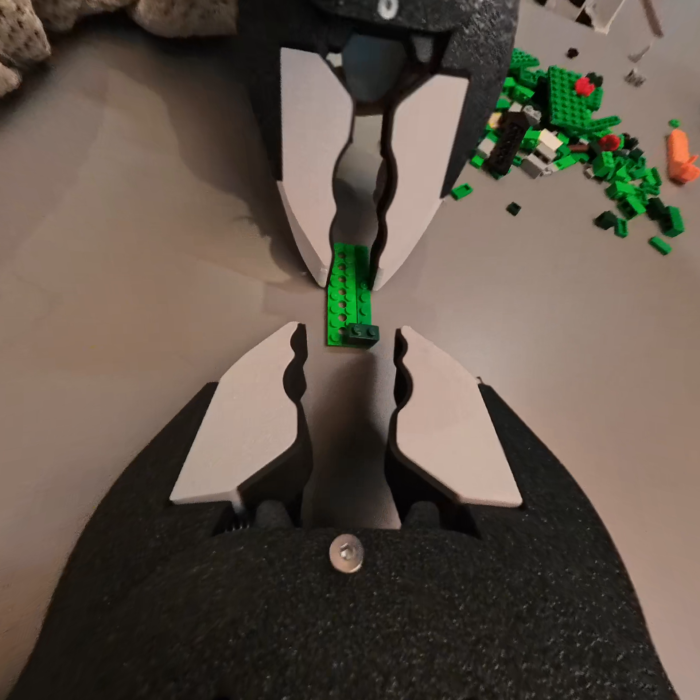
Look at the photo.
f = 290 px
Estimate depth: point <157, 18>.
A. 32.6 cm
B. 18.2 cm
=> B.
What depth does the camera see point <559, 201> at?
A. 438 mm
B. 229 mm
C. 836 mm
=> B.
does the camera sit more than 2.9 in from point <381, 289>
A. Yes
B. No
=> A.
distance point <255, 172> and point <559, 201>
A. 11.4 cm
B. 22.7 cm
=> B.
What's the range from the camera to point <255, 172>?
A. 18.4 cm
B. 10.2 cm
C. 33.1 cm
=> A.
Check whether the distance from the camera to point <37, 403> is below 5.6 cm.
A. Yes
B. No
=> B.
